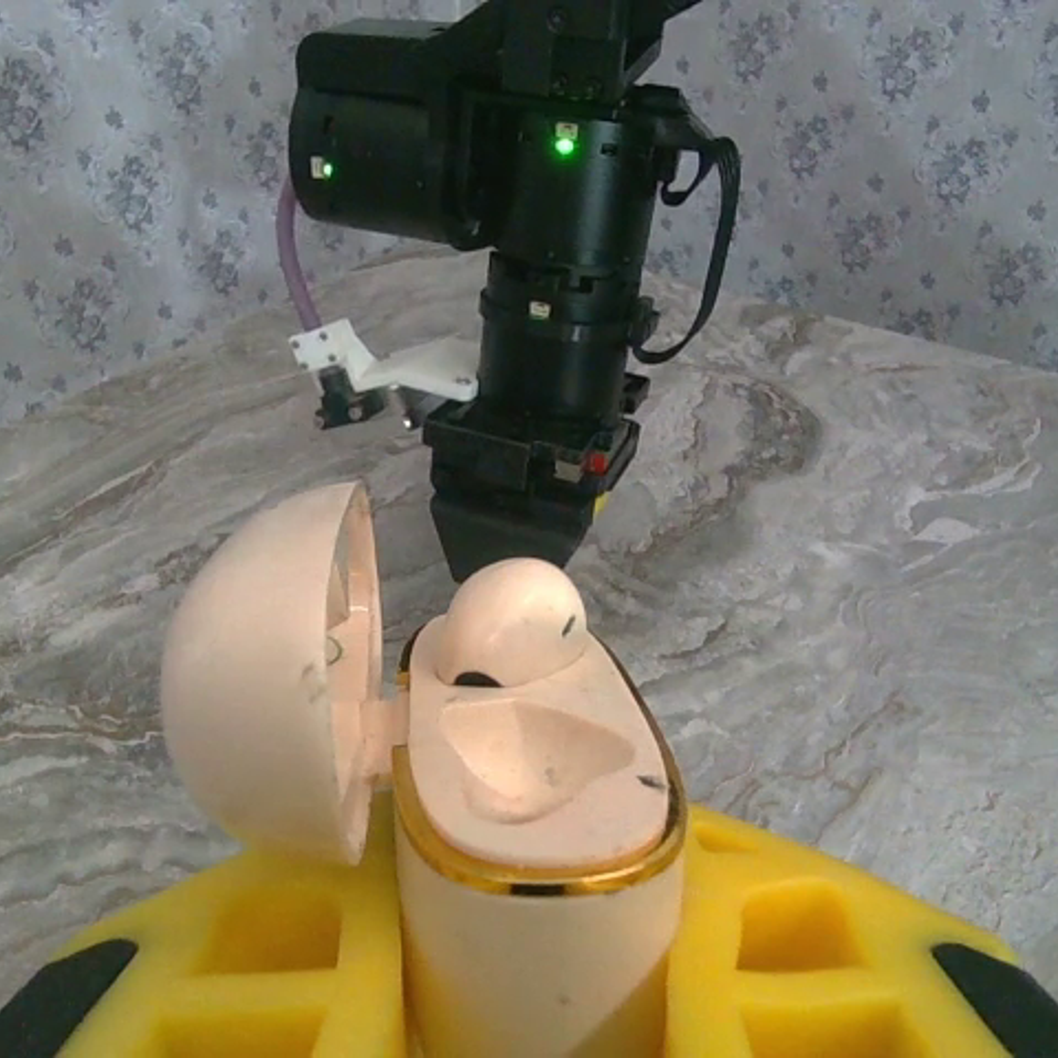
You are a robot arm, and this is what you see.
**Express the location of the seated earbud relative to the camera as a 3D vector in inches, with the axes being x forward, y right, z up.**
(2.7, 0.0, -0.3)

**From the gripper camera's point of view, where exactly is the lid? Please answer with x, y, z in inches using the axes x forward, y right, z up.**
(2.2, -0.6, -0.4)

